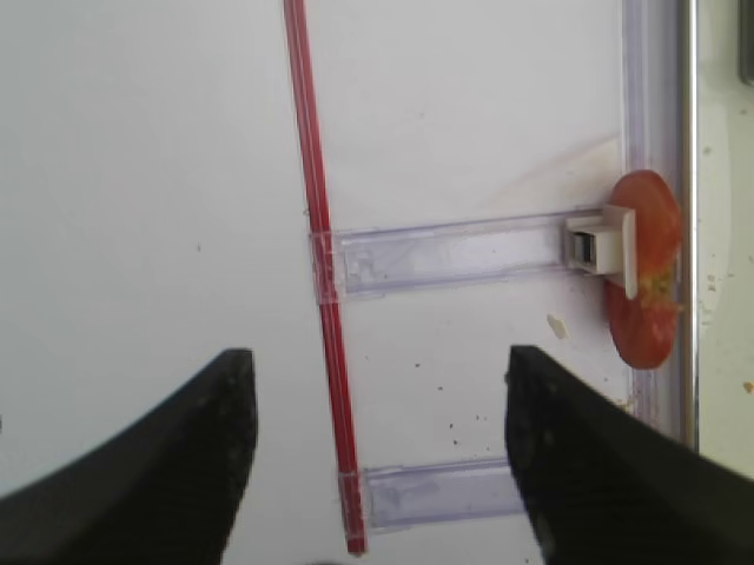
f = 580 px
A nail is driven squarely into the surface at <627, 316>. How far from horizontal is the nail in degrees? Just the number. 4
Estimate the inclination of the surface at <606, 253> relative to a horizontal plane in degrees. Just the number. 17
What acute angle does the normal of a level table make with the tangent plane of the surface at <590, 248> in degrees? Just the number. 4
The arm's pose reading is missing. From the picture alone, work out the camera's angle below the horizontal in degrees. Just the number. 77
